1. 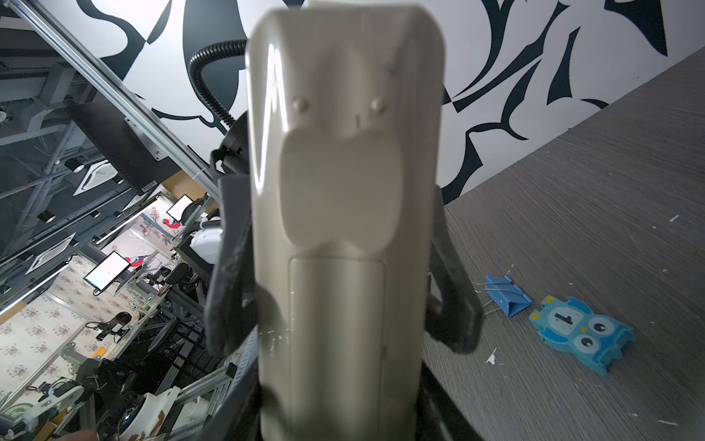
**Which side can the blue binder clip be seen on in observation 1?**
Right

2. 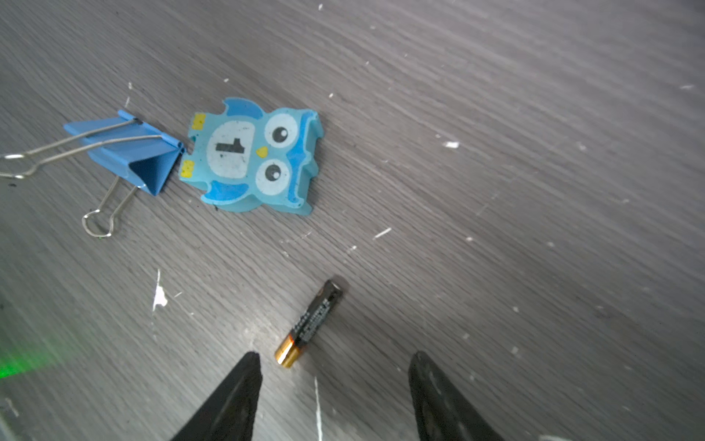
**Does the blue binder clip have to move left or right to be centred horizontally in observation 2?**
Right

